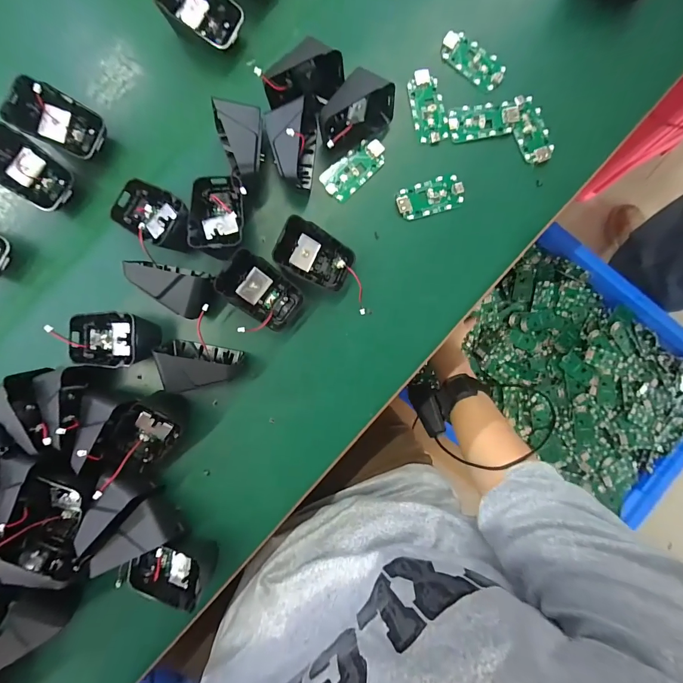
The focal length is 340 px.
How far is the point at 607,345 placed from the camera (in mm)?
583

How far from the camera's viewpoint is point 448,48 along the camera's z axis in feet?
1.070

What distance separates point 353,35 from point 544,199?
240 mm

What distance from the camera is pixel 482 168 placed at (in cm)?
32.9

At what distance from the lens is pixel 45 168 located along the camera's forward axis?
306 mm

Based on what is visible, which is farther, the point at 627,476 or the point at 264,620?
the point at 627,476

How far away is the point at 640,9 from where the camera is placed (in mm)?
332

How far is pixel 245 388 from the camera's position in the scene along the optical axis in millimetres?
318

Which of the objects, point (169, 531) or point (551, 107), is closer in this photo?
point (169, 531)

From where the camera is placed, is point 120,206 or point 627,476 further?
point 627,476

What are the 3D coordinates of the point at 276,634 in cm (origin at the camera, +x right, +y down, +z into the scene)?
(-6.4, 29.1, 34.1)

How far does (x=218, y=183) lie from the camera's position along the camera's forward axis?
1.013 feet

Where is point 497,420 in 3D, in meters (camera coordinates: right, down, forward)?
(0.190, 0.096, 0.419)

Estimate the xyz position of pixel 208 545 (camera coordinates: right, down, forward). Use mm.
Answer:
(-121, 186, 314)

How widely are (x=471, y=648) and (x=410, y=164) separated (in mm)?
360

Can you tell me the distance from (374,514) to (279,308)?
0.815 ft

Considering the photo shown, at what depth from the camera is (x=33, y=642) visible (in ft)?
0.912

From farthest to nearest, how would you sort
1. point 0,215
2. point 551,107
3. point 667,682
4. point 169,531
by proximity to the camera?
point 0,215
point 551,107
point 169,531
point 667,682

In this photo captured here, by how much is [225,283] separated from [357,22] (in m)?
0.278

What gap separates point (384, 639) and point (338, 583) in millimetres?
115

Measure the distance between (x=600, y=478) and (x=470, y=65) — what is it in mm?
615

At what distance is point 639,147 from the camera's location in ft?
2.868

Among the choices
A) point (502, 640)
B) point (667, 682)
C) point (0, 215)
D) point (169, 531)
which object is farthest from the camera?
point (0, 215)
